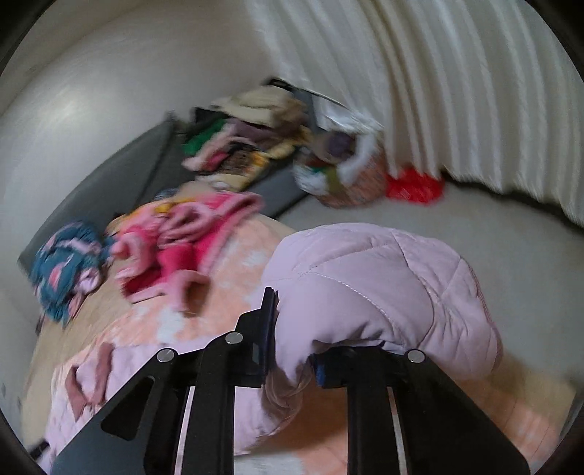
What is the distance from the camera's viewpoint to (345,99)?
1.264m

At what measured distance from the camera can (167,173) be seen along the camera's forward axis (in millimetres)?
1576

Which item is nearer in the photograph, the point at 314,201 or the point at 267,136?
the point at 267,136

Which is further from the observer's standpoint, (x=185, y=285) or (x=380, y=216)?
(x=380, y=216)

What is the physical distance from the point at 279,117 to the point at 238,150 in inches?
13.43

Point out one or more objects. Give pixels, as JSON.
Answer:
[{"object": "wall", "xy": [73, 109]}]

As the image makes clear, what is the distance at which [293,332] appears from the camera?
0.080 metres

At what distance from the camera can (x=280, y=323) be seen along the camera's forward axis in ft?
0.292

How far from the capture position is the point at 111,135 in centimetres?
135.7

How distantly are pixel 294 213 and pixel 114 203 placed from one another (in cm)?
147.8

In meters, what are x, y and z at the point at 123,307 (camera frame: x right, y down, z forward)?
(-0.505, 0.202, 0.515)

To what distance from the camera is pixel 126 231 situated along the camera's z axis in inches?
22.03

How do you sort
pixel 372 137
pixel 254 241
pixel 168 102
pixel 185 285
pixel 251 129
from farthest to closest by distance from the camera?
1. pixel 168 102
2. pixel 251 129
3. pixel 372 137
4. pixel 254 241
5. pixel 185 285

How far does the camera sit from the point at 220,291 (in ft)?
1.300

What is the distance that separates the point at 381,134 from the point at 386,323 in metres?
1.274

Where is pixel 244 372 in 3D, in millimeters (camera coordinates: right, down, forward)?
(-15, 42, 62)

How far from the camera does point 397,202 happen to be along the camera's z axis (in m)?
1.192

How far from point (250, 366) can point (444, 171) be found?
1505 millimetres
